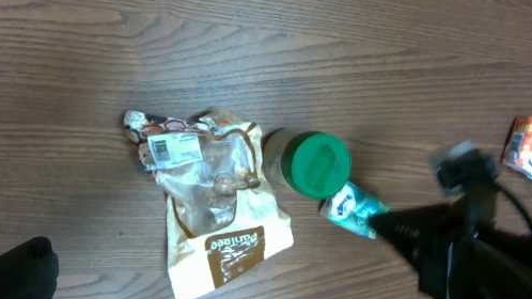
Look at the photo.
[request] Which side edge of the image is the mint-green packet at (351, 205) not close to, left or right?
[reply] left
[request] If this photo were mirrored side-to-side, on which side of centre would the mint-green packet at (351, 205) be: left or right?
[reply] left
